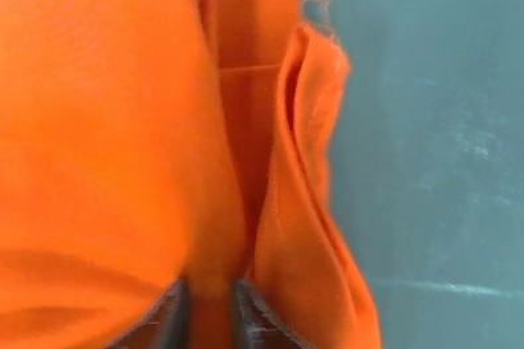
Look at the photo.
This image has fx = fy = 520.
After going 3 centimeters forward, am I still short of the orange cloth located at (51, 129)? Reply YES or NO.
NO

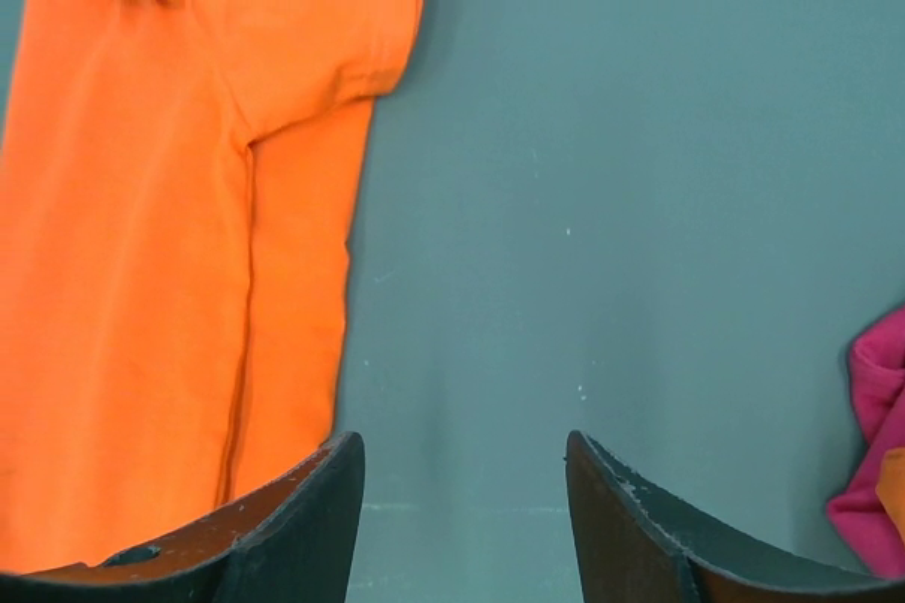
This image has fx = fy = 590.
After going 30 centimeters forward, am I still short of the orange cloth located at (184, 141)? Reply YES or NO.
NO

